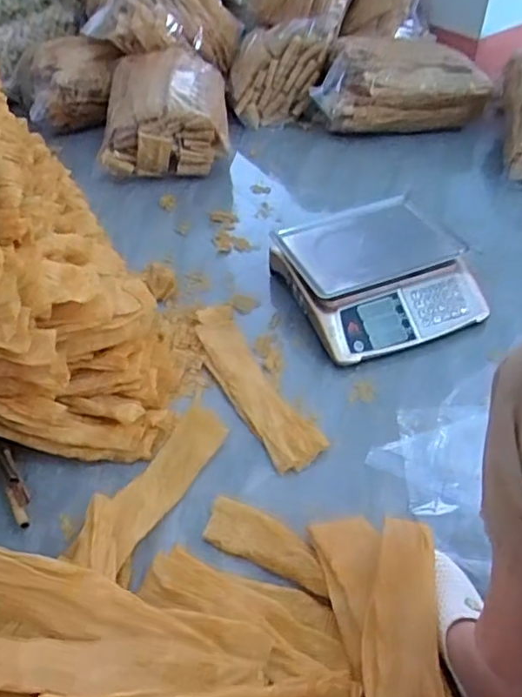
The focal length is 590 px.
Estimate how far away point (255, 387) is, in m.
1.03
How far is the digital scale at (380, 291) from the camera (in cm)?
115.4
